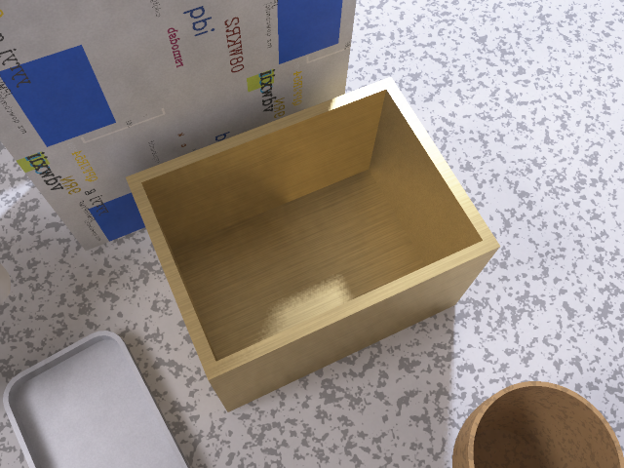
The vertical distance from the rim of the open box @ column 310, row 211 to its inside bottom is 72 mm.
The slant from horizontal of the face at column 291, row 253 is 0°.
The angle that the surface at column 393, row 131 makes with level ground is 90°.
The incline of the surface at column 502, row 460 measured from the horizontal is 0°.
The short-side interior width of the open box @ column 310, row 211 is 83 mm.
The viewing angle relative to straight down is 24°.
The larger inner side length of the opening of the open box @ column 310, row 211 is 117 mm.
